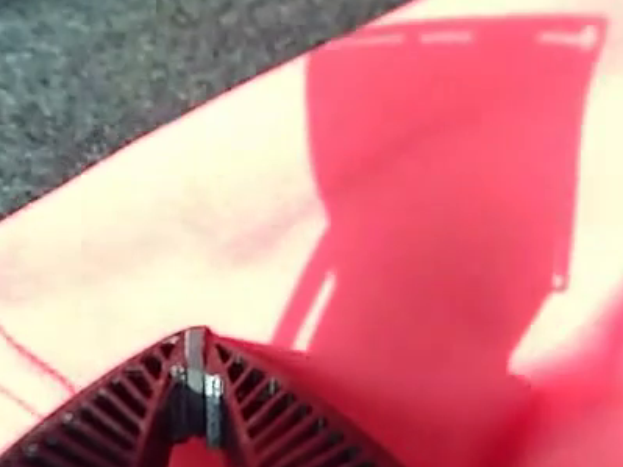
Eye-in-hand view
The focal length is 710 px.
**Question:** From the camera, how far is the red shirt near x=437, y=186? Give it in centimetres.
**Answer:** 12.5

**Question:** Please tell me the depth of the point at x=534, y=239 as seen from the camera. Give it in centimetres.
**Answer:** 12.9

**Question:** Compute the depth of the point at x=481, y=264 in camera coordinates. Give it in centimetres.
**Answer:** 12.9

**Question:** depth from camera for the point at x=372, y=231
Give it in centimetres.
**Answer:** 12.6

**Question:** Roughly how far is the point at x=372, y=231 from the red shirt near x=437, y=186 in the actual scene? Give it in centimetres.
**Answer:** 1.4

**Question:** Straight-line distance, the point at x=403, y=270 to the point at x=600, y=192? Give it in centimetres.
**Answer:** 3.6

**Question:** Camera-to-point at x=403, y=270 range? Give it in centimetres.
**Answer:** 12.8

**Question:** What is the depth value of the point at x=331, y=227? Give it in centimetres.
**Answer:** 12.5

